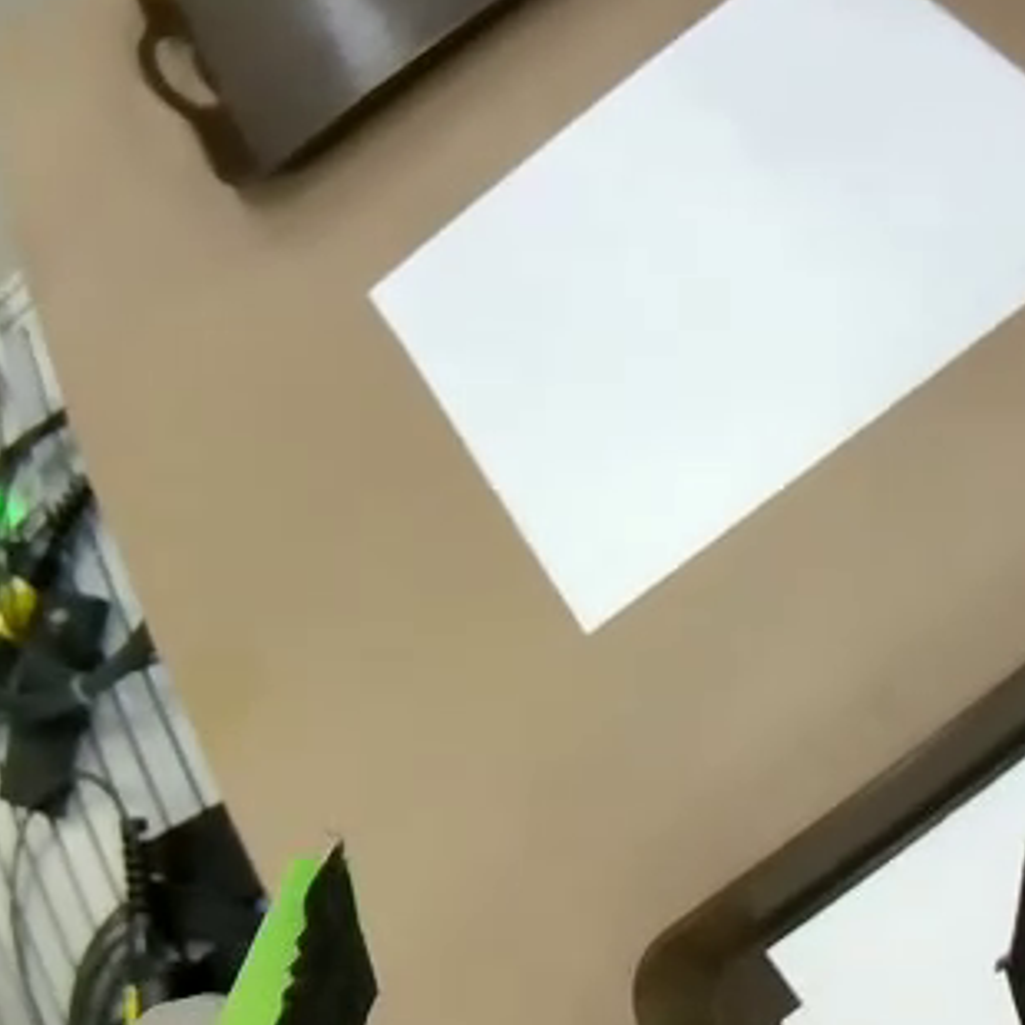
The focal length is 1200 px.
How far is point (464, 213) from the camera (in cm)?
56.1
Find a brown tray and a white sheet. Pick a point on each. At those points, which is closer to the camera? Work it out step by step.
Brown tray: at (712, 1000), depth: about 41.0 cm
White sheet: at (828, 190), depth: about 50.6 cm
Depths: 41.0 < 50.6
Answer: brown tray
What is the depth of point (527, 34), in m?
0.587
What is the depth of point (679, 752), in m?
0.451
